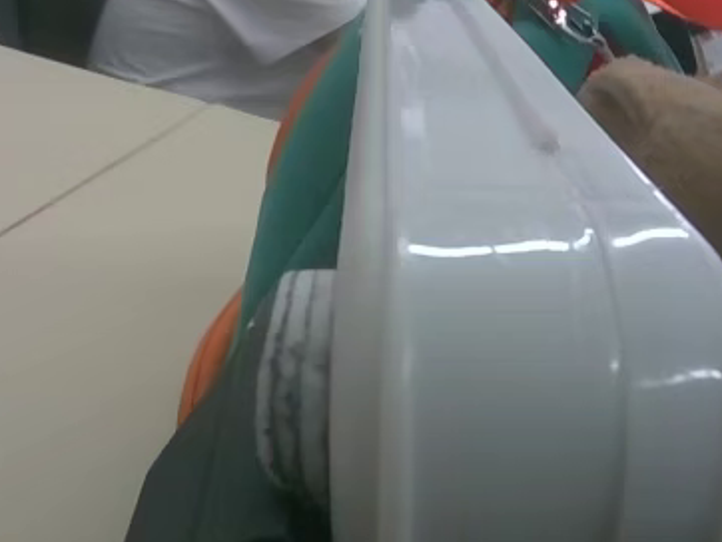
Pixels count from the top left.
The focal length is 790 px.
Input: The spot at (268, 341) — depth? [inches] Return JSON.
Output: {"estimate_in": 2.7}
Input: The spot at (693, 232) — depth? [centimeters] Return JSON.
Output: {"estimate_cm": 6.8}
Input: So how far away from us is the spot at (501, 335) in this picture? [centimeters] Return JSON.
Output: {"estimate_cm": 6.1}
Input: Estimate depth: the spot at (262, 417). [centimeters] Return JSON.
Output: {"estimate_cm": 6.6}
